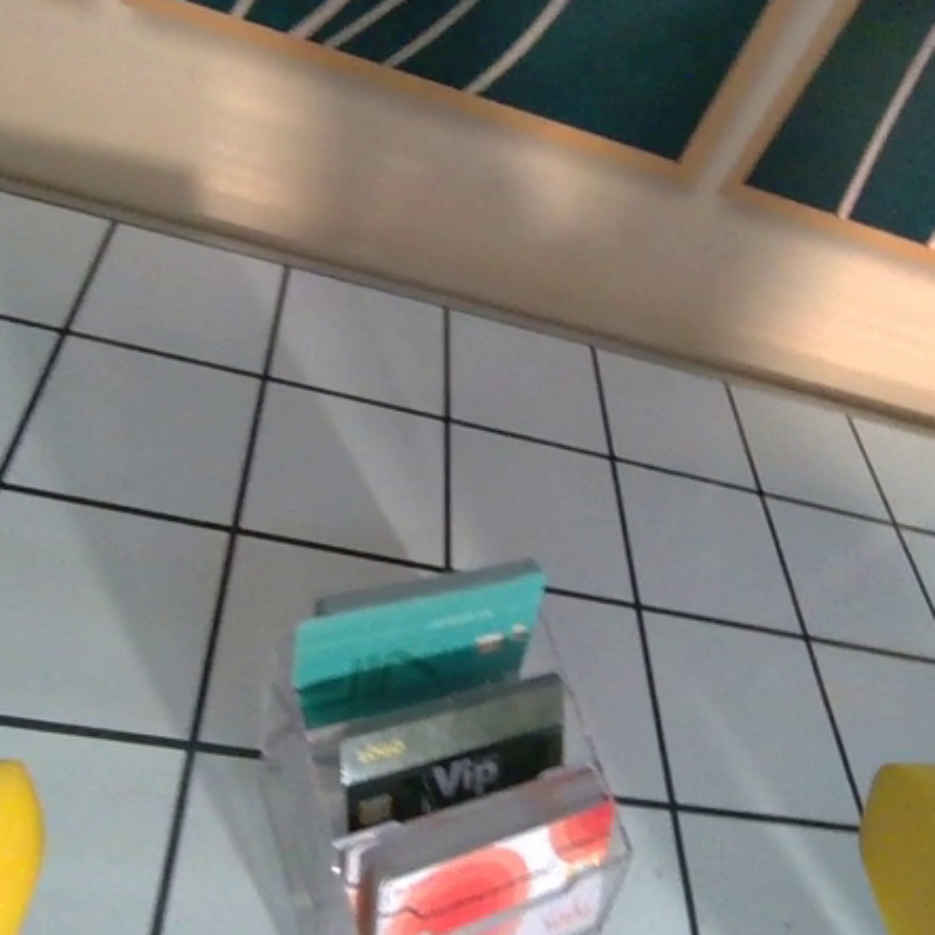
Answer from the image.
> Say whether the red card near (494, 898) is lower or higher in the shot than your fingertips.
lower
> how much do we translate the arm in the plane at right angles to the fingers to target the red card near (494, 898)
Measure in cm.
right 1.6 cm, down 16.0 cm
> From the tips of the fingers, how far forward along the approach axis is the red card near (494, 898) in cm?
11.3 cm
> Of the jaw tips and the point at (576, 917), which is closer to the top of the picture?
the jaw tips
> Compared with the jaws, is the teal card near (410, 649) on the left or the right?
left
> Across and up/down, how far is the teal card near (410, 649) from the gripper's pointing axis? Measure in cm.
left 1.2 cm, down 10.2 cm
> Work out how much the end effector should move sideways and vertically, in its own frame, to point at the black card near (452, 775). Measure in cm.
right 0.3 cm, down 13.6 cm
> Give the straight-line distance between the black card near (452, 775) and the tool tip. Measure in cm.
19.7 cm
